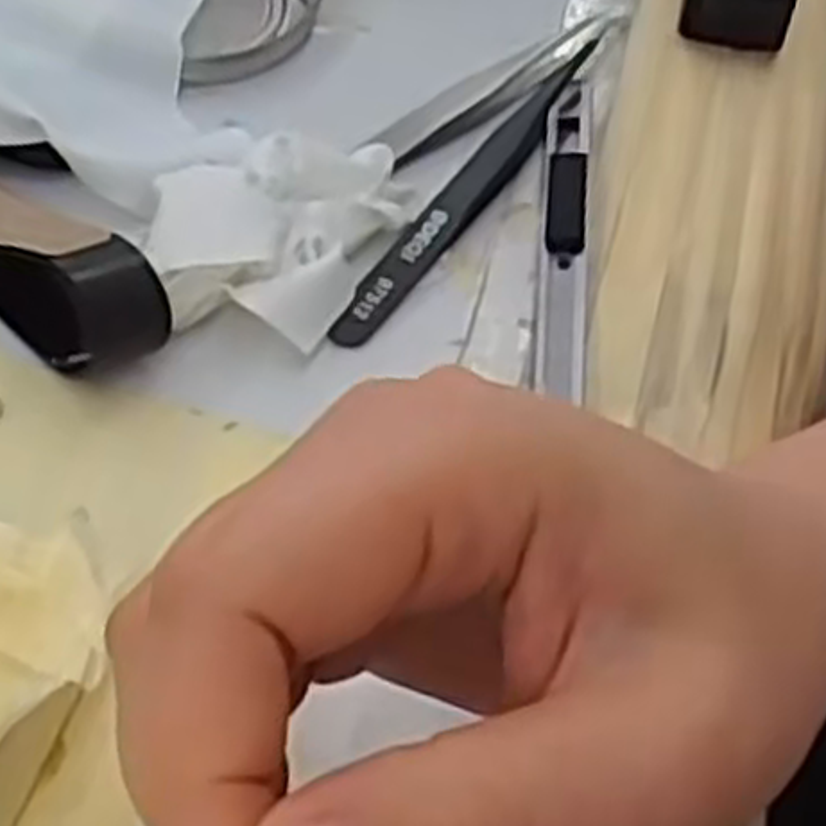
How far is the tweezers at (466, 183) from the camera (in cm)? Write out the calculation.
Edges: (604, 24), (341, 349)
True size across the view ≈ 10.5 cm
Size in pixels = √((604 - 341)² + (349 - 24)²) = 418 px
Focal length ≈ 1410 px
Depth = focal length · true size / size in pixels = 1410 · 10.5 / 418 = 35.4 cm
